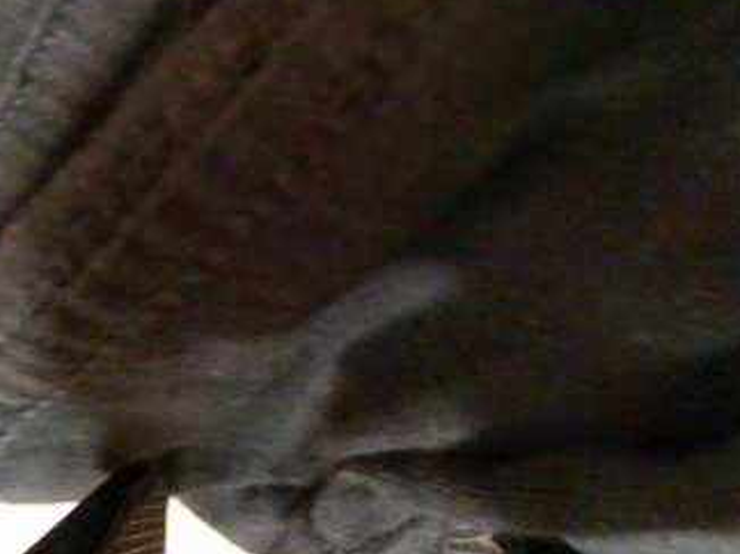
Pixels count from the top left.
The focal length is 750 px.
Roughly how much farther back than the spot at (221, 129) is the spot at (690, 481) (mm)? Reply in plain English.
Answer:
It's 25 millimeters deeper.
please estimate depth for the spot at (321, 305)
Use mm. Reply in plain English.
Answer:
Looks like 85 millimeters.
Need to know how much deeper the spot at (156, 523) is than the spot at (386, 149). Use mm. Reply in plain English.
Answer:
Estimated 24 millimeters.
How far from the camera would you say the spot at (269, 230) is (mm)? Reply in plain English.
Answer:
75 millimeters.
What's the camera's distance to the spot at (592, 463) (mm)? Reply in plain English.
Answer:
Looks like 95 millimeters.
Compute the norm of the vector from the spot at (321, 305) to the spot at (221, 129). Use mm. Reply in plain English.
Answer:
About 26 millimeters, straight-line.
